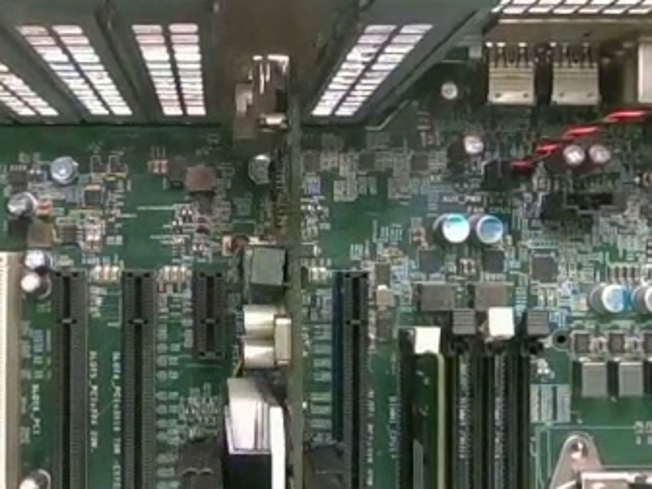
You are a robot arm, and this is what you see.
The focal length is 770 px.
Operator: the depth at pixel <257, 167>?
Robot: 22cm
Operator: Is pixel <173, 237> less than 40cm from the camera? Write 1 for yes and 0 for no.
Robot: 1
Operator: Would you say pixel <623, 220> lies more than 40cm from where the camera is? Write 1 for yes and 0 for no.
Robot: 0
